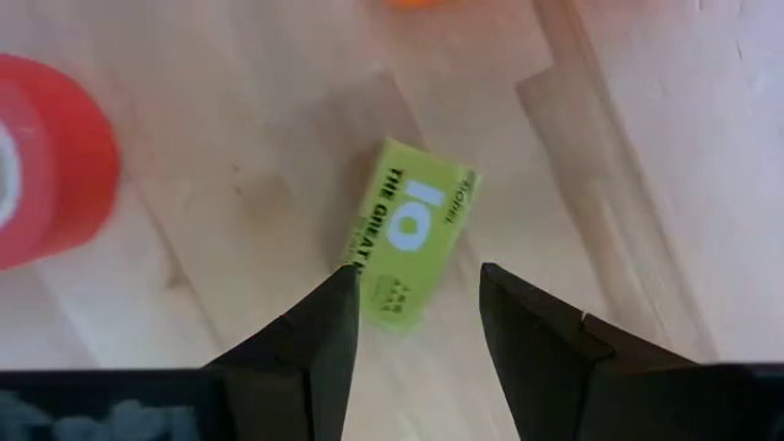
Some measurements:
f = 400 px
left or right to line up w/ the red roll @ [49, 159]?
left
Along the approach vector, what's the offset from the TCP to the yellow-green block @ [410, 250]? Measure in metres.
0.012 m
